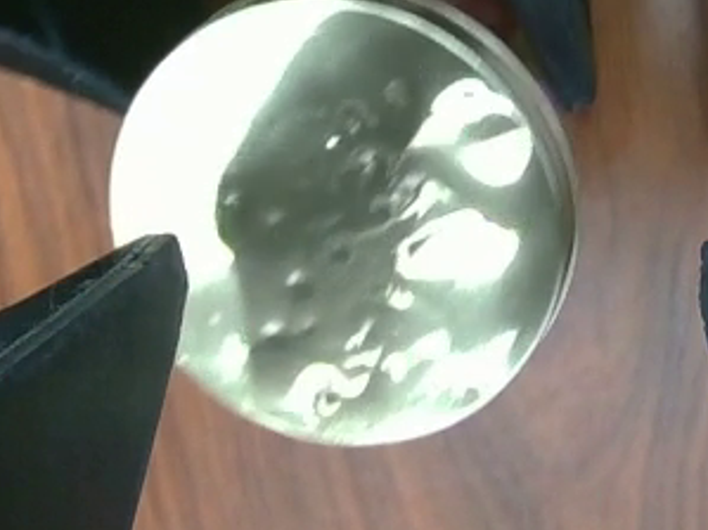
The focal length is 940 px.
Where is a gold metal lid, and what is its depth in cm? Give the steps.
Position in the image: (356, 164)
Endpoints: (244, 1), (461, 419)
Apparent size = √((461 − 244)² + (419 − 1)²) = 471 px
True size ≈ 8.1 cm
Distance = focal length × true size ÷ apparent size = 940 × 8.1 ÷ 471 = 16.2 cm
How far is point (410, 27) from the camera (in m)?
0.149
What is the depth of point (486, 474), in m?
0.243
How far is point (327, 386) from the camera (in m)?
0.167
